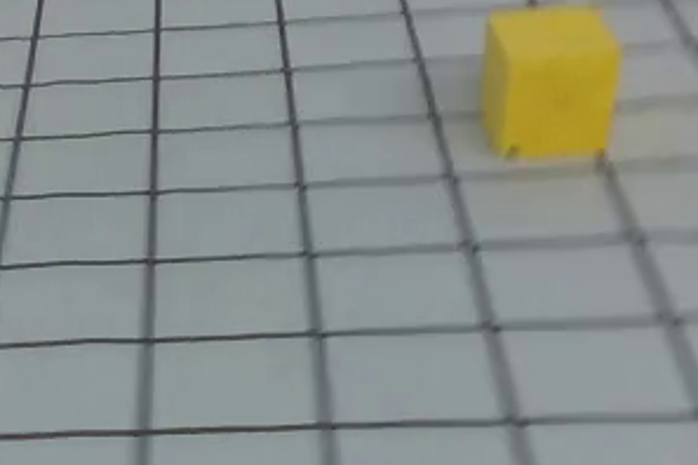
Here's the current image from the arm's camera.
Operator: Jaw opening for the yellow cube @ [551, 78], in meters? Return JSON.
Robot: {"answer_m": 0.042}
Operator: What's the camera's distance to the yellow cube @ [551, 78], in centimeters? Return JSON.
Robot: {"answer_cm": 44.9}
